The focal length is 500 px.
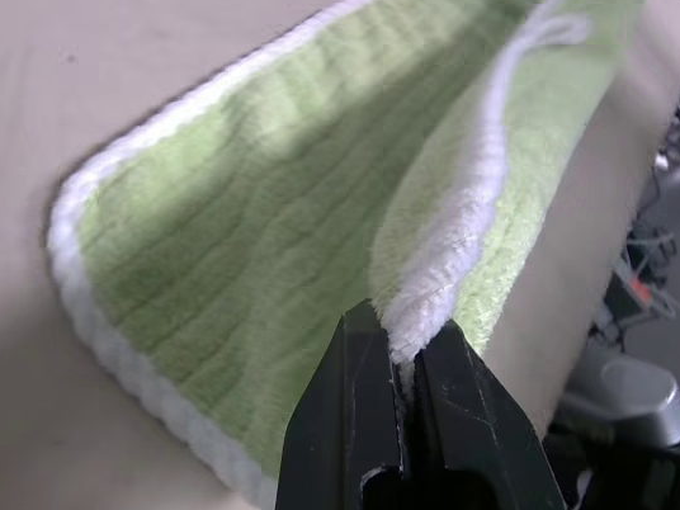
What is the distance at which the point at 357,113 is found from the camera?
0.692 ft

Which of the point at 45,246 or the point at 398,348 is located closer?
the point at 398,348

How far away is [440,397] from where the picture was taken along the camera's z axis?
0.213 feet

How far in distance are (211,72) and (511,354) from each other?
0.512 feet

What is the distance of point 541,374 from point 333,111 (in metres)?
0.135

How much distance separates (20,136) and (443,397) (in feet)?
0.472

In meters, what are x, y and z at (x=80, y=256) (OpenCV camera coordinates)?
(-0.070, 0.001, 0.135)

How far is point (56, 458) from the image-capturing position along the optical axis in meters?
0.114

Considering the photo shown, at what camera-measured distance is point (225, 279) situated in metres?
0.147

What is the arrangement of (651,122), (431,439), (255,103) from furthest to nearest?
(651,122)
(255,103)
(431,439)

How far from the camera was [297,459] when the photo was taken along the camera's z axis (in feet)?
0.194

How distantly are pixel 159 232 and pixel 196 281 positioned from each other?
0.71 inches

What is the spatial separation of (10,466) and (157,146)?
9.7 centimetres

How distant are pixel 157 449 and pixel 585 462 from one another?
36.6 centimetres

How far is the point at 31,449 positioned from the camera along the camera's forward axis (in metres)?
0.113

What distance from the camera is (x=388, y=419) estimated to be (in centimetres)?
6.2

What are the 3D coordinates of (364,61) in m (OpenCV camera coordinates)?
(0.011, -0.088, 0.230)

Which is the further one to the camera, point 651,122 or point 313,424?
point 651,122

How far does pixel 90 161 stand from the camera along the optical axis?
0.487 ft

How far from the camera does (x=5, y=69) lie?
0.155 m

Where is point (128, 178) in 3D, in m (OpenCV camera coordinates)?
(-0.063, -0.023, 0.150)

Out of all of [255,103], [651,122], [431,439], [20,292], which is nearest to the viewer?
[431,439]

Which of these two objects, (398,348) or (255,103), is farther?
(255,103)
